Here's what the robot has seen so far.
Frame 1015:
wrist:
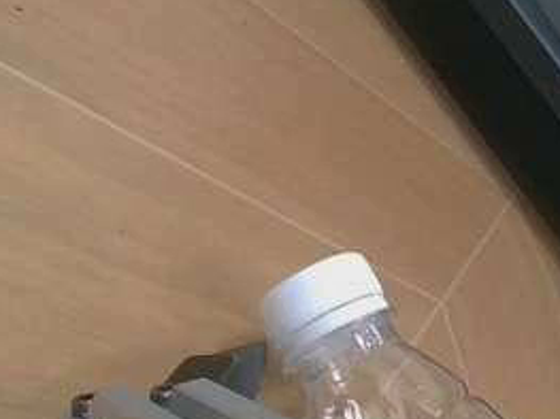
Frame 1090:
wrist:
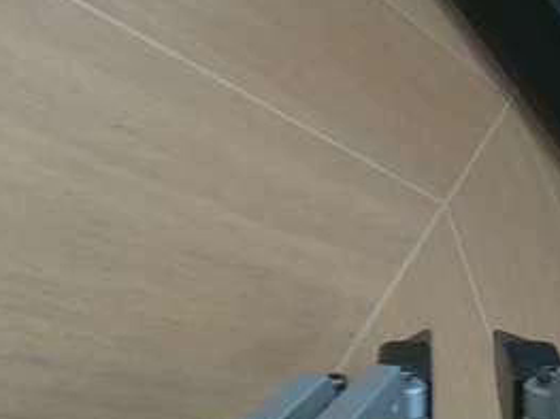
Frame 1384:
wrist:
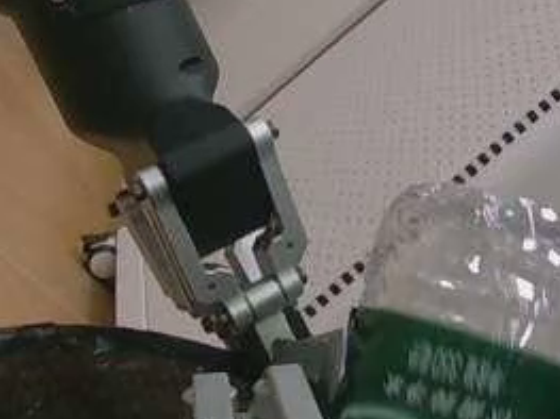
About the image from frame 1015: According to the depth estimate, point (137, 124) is 266 mm from the camera.
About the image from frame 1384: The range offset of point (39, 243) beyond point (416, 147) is 350 mm.
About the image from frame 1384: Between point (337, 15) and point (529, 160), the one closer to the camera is point (529, 160).
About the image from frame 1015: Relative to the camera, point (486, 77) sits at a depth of 656 mm.
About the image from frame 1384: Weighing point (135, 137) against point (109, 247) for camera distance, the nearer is point (135, 137).
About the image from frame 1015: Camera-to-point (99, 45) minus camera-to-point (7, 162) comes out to 59 mm.
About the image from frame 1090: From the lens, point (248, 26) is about 296 mm away.
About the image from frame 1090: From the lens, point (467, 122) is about 419 mm away.
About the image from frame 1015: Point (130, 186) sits 246 mm from the camera.
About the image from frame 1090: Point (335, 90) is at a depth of 322 mm.
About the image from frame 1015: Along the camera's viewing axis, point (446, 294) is 360 mm out.
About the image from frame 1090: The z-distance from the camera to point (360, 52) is 363 mm.
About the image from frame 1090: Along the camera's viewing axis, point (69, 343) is 171 mm out.
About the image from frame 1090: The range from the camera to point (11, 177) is 182 mm.
